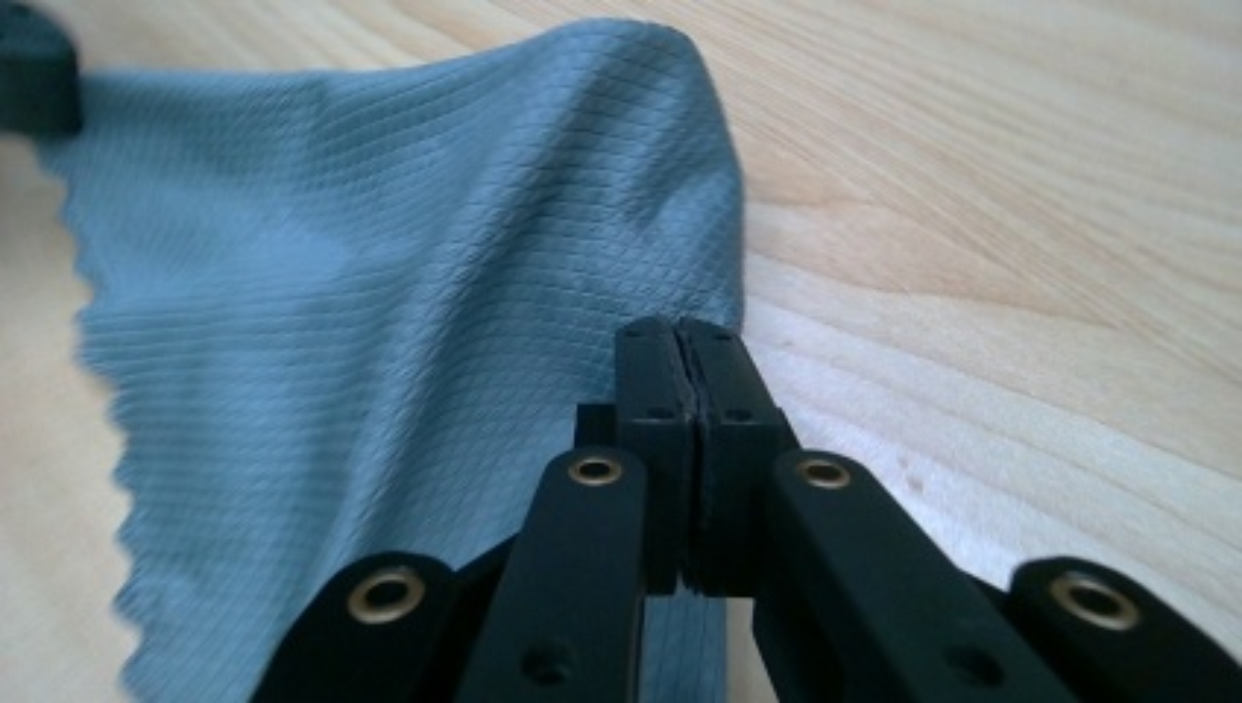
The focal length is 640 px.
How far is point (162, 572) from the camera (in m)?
0.112
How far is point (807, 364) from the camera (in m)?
0.132
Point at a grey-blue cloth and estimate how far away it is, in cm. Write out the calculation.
Location: (376, 241)
Edges: (118, 394), (740, 297)
Apparent span = sqrt((740 - 118)^2 + (394 - 297)^2) = 630 px
True span ≈ 13.2 cm
Distance from the camera = focal length * true span / apparent span = 640 * 13.2 / 630 = 13.4 cm
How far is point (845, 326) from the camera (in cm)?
13.5
